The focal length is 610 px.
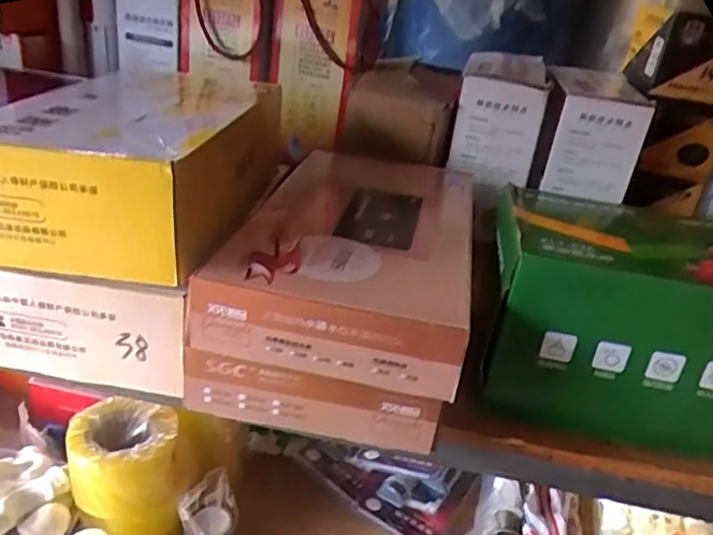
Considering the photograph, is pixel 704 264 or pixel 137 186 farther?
pixel 704 264

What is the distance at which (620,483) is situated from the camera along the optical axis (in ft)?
1.513

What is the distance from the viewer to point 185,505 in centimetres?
78.8

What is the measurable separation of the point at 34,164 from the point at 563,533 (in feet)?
2.905

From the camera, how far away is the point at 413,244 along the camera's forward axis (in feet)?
1.592

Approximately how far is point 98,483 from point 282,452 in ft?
1.172

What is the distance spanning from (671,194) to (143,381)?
0.701 meters

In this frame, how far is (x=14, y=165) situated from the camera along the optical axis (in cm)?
37.2

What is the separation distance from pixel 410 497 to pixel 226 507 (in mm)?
306

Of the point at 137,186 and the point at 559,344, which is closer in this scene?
the point at 137,186

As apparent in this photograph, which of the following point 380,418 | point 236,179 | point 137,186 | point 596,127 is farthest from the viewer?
point 596,127

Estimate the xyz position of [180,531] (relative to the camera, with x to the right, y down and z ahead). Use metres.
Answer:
(-0.234, 0.352, 0.819)

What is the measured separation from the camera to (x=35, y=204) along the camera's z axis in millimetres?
386

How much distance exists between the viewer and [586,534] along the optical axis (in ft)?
3.110

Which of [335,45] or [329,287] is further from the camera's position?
[335,45]

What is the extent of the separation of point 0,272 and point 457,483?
31.96 inches

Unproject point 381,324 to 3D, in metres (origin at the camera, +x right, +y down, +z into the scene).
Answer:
(0.015, 0.035, 0.376)

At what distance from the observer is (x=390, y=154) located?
0.734 meters

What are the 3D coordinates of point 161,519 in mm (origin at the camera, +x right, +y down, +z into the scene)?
(-255, 329, 803)

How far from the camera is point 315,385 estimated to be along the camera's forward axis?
41.6 cm

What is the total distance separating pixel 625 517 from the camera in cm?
98.2

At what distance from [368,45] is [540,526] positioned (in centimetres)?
73.3

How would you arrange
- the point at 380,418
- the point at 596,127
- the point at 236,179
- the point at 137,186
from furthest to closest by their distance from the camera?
the point at 596,127 → the point at 236,179 → the point at 380,418 → the point at 137,186
